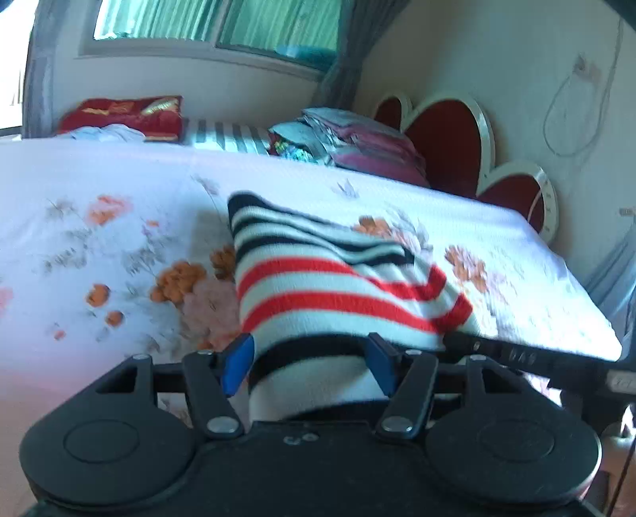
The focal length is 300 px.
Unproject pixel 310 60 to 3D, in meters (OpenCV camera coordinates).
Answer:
(-0.008, -1.443, 1.663)

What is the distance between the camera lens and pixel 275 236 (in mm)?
234

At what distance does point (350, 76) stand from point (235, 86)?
2.329 feet

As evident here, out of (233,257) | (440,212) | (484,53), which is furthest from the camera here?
(484,53)

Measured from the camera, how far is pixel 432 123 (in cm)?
133.1

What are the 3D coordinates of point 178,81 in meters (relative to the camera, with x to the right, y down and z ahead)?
(-0.771, -1.091, 1.329)

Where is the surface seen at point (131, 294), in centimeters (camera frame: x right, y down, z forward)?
(-14.7, 2.0, 20.9)

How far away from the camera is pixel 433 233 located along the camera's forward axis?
478 mm

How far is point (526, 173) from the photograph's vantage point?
0.871 meters

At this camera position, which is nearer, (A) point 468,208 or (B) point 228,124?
(A) point 468,208

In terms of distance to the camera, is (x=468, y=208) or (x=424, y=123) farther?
(x=424, y=123)

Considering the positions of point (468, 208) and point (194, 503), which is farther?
point (468, 208)

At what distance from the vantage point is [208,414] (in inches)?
2.45

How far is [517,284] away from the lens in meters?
0.442

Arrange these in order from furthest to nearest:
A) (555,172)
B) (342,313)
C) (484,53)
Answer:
(484,53) > (555,172) > (342,313)

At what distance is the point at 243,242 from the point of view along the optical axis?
237mm

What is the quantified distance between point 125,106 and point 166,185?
137.0cm

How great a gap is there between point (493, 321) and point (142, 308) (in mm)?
404

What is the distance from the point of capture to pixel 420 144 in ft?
4.666

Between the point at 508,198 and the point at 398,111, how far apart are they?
96.8cm

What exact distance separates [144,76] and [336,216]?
165.4 cm

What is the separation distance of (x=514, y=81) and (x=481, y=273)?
1177 mm

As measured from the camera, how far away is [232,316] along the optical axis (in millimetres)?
230
